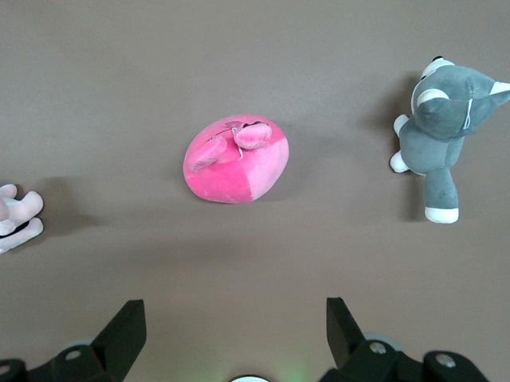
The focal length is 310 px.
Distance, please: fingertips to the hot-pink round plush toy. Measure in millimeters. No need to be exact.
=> 316 mm
